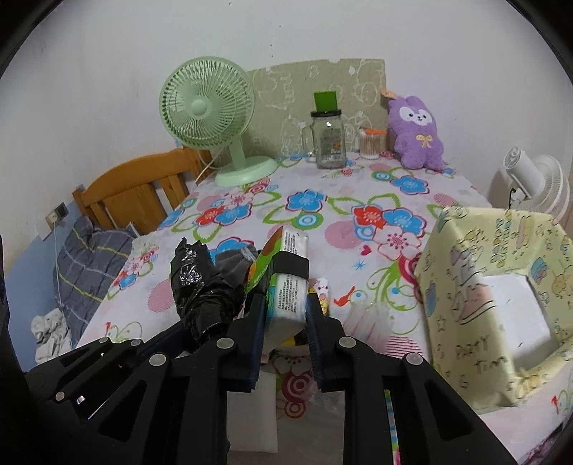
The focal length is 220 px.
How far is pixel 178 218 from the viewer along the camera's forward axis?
0.44m

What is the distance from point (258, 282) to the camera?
0.463 ft

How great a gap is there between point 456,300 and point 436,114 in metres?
0.62

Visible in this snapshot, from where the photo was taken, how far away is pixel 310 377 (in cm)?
16.3

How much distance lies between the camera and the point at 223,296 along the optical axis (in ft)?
0.48

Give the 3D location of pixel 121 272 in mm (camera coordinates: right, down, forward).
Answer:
(-304, 51, 327)

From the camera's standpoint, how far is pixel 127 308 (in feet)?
0.84

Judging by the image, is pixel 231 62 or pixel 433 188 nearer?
pixel 231 62

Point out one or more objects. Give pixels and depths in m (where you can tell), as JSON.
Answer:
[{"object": "floral-covered worktop", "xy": [322, 215], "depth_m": 0.346}, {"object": "green-and-white soft tissue pack", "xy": [287, 283], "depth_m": 0.117}, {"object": "yellow patterned box", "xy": [494, 297]}]

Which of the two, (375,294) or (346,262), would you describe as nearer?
(375,294)

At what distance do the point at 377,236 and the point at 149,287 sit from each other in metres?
0.34

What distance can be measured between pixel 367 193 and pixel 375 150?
0.696ft

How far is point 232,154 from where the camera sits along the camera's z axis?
1.713 ft

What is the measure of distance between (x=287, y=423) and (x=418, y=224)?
1.003 feet

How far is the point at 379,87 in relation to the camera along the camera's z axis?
445 millimetres

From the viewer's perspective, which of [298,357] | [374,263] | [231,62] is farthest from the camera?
[231,62]

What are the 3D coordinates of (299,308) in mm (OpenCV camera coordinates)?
(7, 32, 110)

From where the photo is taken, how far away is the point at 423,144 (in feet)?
1.31
